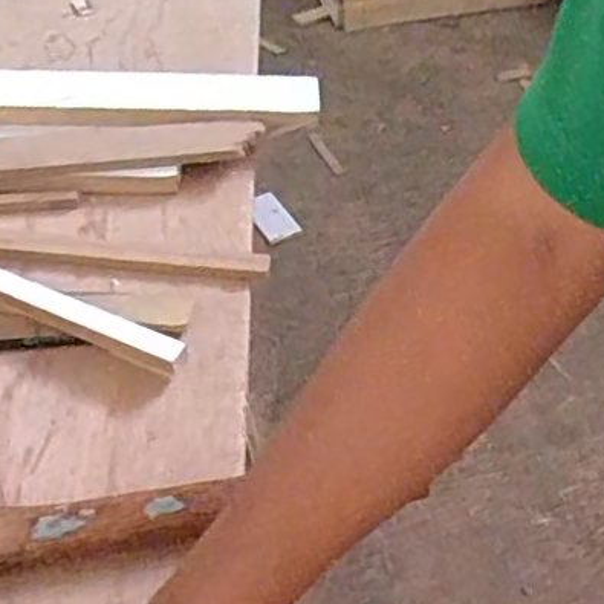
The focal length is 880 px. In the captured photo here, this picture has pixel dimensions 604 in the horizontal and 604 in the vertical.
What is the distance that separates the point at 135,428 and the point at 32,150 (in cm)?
27.1

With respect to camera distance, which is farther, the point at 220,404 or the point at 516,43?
the point at 516,43

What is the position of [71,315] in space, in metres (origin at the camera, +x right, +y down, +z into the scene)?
(-0.153, 0.009, 0.580)

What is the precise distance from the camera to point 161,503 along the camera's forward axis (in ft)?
1.597

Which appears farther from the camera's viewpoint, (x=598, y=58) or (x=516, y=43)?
(x=516, y=43)

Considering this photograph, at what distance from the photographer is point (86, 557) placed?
0.476 m

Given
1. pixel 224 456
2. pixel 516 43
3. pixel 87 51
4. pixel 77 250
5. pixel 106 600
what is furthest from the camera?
pixel 516 43

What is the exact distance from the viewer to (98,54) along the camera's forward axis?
0.846m

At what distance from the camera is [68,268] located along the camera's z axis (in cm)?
63.4

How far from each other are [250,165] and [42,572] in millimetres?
359

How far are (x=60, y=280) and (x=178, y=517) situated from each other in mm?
222

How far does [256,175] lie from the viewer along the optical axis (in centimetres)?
69.3

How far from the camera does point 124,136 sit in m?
0.701

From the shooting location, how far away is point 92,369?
22.81 inches

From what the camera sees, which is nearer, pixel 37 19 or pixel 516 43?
pixel 37 19

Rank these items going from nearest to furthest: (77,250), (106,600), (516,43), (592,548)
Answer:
(106,600)
(77,250)
(592,548)
(516,43)

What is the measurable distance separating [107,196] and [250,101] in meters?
0.143

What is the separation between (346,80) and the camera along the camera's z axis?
2.154 m

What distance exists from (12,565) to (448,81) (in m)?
1.888

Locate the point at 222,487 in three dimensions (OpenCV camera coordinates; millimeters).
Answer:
(-45, 104, 495)

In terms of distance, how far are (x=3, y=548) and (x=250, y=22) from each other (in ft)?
1.979

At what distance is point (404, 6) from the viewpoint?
2308mm

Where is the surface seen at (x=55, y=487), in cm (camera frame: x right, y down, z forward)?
(-14.6, 11.0, 52.0)
